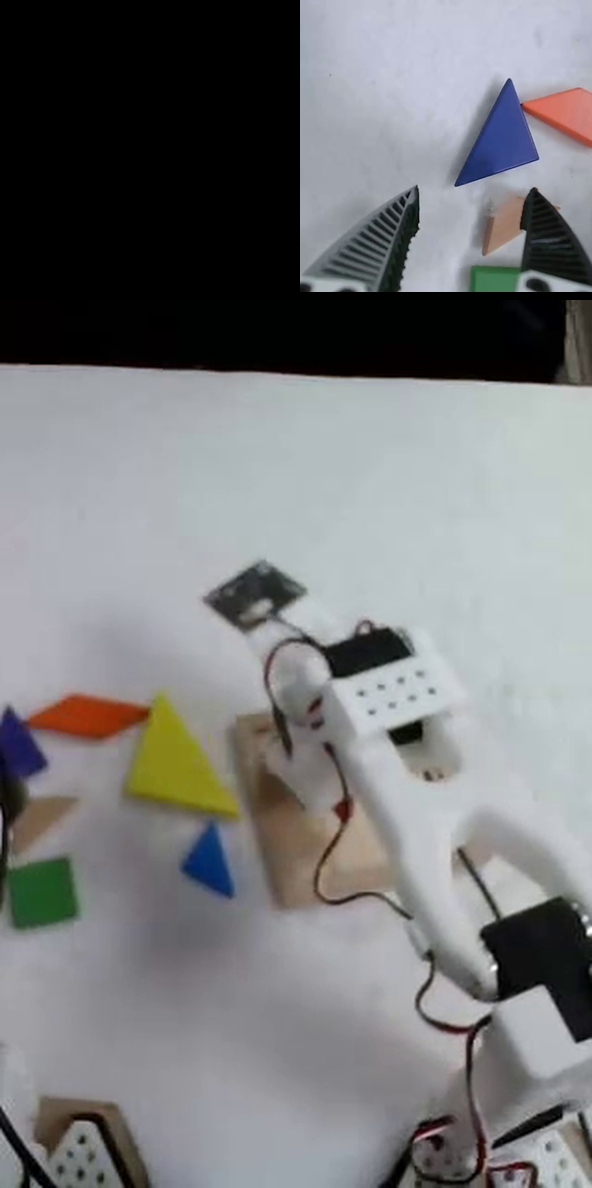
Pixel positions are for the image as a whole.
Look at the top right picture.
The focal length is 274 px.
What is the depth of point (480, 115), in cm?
14.7
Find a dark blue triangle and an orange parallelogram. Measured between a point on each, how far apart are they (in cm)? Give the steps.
Dark blue triangle: at (501, 140), depth ≈ 13.9 cm
Orange parallelogram: at (581, 116), depth ≈ 14.4 cm
Difference in the image plane ≈ 4.4 cm
Depth difference = 14.4 − 13.9 = 0.5 cm
Distance = √(difference in the image plane² + depth difference²) = √(4.4² + 0.5²) = 4.4 cm
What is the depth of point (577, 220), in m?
0.144
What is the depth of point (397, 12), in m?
0.152
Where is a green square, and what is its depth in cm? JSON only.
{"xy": [492, 279], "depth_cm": 13.7}
